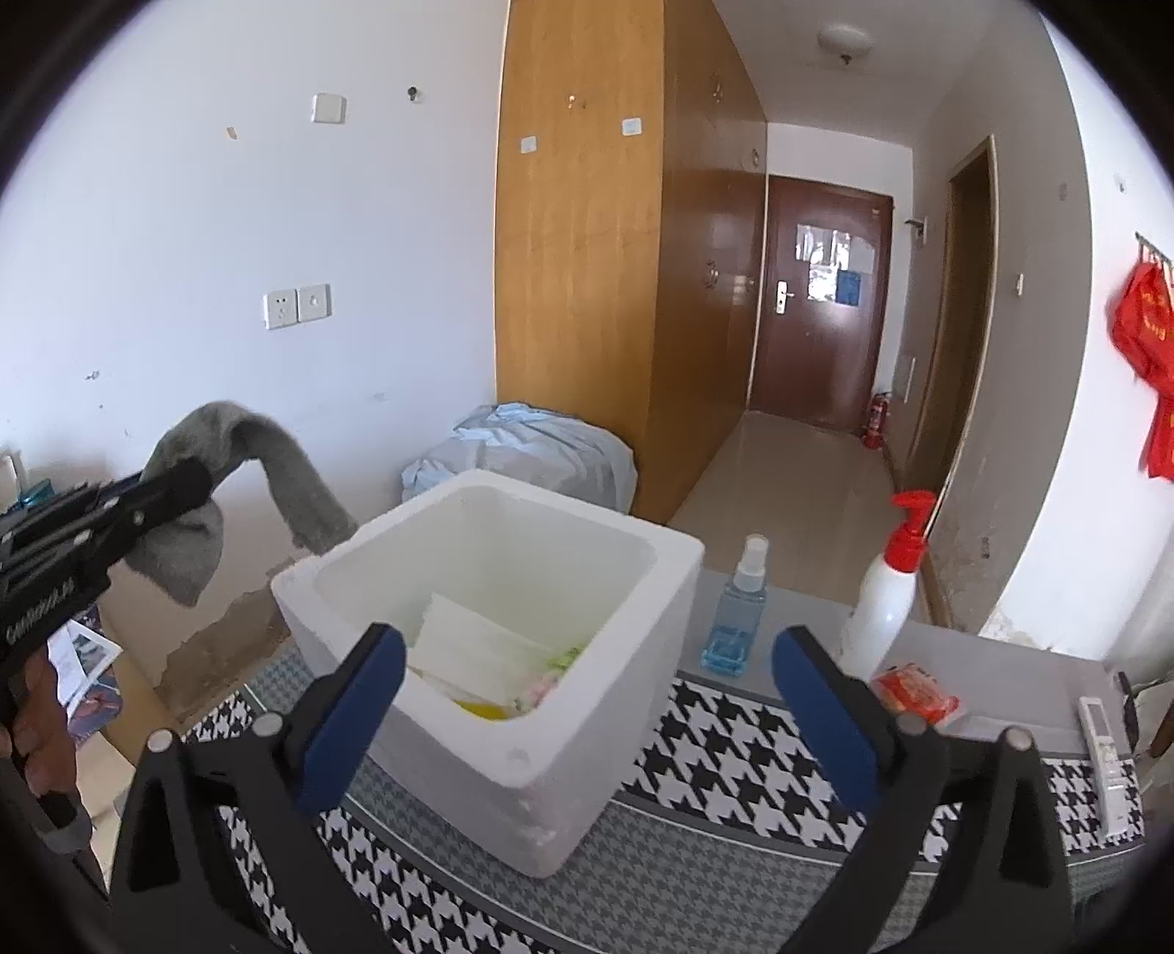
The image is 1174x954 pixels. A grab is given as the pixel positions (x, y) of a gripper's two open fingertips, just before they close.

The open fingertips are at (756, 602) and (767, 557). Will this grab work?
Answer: Yes

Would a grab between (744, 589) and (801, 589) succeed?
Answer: No

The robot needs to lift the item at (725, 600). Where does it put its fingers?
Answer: [[726, 574], [772, 580]]

